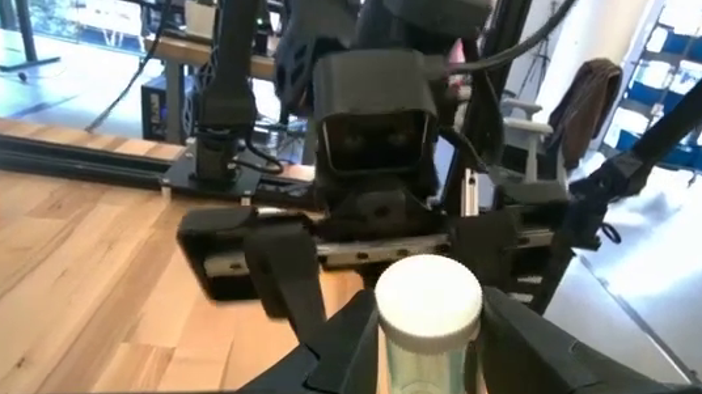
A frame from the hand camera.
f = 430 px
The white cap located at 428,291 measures 2.4 cm across.
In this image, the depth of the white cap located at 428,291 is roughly 10.0 cm.
